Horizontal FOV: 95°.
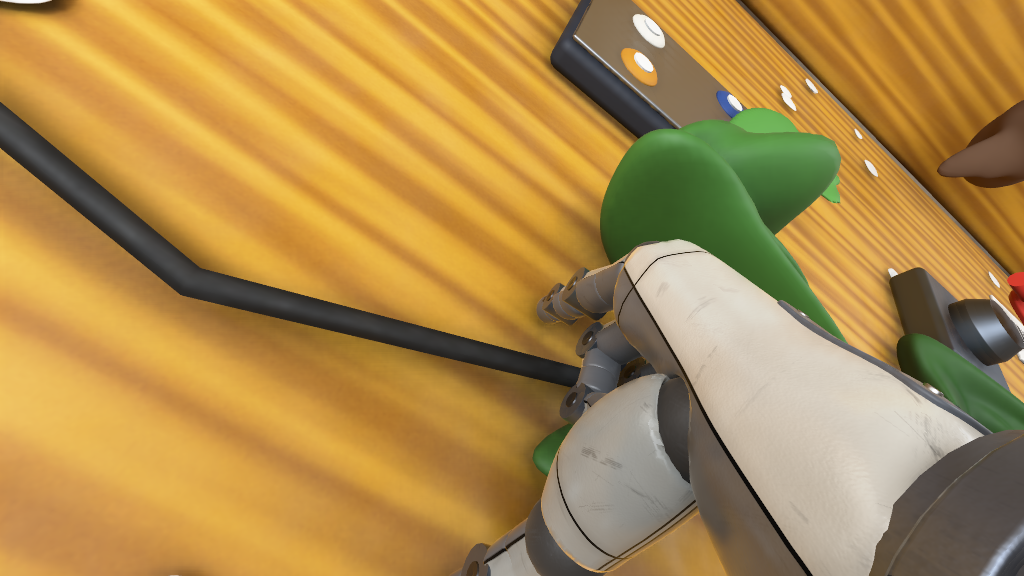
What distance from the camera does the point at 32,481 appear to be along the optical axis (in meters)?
0.12

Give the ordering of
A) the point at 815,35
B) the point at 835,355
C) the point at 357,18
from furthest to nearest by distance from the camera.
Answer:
the point at 815,35, the point at 357,18, the point at 835,355

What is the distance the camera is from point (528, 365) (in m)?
0.19

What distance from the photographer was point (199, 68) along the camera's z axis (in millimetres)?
189

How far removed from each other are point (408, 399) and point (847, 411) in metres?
0.14

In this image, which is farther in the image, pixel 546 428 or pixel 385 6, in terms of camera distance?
pixel 385 6

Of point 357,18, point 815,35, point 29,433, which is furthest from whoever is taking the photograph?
point 815,35

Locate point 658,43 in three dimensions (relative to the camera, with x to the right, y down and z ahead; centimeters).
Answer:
(12.1, -20.2, 38.8)

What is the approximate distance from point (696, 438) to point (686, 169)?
0.12m

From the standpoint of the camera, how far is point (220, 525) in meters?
0.13

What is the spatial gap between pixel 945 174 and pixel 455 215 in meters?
0.75

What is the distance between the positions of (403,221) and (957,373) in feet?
1.59

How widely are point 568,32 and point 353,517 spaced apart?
1.063 feet

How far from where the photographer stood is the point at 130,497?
12.3 cm

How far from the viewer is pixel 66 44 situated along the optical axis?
0.17 metres

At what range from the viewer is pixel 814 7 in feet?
2.38

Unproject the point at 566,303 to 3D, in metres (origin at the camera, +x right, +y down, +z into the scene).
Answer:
(0.022, 0.006, 0.190)

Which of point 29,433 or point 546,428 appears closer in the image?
point 29,433

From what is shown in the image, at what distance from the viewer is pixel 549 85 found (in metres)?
0.33

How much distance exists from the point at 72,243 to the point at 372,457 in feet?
0.37

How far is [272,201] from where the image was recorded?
180mm

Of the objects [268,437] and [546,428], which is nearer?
[268,437]

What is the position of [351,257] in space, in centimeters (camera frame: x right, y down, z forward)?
(-6.4, -1.2, 18.8)
